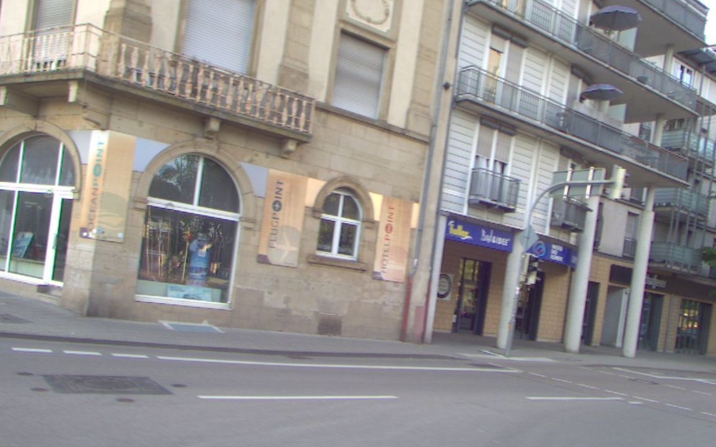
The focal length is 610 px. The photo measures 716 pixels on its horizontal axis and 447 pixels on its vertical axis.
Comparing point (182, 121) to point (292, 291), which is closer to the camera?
point (182, 121)

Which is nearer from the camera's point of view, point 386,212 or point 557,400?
point 557,400

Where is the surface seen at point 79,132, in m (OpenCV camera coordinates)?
(-5.99, -1.87, 13.43)

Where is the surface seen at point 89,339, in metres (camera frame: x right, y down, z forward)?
(-4.81, 2.01, 10.82)

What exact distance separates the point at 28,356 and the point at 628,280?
2812cm

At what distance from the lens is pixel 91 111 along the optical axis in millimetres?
12717

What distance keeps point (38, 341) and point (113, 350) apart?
1.22 metres

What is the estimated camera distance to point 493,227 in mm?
20084

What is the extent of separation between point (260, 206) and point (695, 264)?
26.1 metres

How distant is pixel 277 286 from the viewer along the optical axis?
15148mm

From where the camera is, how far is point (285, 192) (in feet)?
49.9

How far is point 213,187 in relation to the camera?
1975cm

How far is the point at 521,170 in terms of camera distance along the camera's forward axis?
66.8ft

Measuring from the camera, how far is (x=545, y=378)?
45.4 ft

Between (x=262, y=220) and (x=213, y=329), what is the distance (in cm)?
282

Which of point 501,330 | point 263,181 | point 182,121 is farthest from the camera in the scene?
point 501,330

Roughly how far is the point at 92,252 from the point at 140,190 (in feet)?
5.29

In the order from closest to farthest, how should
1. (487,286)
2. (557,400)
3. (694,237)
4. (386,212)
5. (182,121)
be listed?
(557,400) < (182,121) < (386,212) < (487,286) < (694,237)

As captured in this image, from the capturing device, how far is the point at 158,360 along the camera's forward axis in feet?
31.9

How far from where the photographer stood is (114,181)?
13022 mm

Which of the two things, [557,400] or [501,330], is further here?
[501,330]

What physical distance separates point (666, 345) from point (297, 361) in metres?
27.6

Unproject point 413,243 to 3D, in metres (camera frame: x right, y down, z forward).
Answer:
(1.58, 0.57, 17.48)
